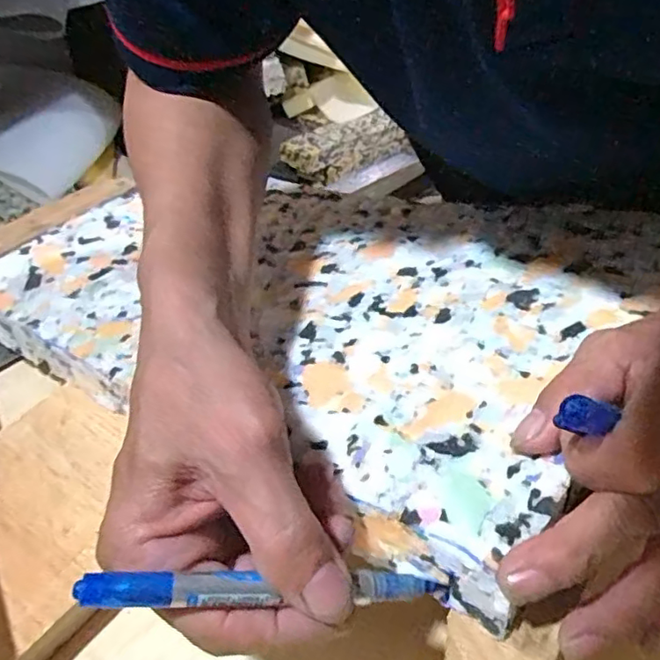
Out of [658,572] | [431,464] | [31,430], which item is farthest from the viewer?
[31,430]

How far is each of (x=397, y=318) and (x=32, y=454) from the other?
21.9 cm

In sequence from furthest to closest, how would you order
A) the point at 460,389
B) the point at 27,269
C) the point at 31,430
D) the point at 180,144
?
the point at 27,269, the point at 31,430, the point at 180,144, the point at 460,389

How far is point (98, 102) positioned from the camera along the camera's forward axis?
175.1 centimetres

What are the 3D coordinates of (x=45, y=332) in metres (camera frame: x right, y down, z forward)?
(-0.174, 0.002, 0.361)

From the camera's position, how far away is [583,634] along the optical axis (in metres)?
0.19

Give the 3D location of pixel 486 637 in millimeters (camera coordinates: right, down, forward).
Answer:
(57, 112, 206)

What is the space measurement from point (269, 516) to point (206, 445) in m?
0.03

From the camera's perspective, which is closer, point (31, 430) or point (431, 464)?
point (431, 464)

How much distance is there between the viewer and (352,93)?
178.3 centimetres

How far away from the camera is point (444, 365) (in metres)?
0.28

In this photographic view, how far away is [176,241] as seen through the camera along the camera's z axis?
0.26m

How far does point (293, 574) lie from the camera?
0.18 m

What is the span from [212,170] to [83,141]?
1.56 metres

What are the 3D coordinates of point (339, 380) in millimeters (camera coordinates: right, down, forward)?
(5, 25, 284)

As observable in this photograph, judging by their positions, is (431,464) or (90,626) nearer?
(431,464)

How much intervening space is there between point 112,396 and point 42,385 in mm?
112

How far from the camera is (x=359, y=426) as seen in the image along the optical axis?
0.26 m

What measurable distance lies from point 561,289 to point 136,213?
1.097 feet

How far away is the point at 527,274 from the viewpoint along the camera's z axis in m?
0.32

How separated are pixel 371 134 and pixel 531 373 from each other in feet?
5.39

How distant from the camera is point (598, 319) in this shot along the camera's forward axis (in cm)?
28.1

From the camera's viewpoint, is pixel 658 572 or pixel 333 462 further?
pixel 333 462
